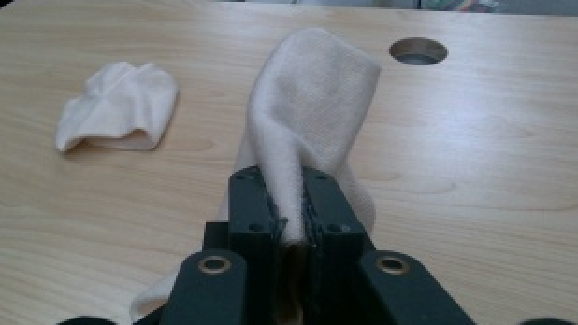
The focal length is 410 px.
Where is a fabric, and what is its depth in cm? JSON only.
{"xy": [116, 118], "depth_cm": 31.1}
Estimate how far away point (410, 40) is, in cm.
38.1
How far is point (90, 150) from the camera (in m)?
0.32
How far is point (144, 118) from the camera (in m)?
0.31
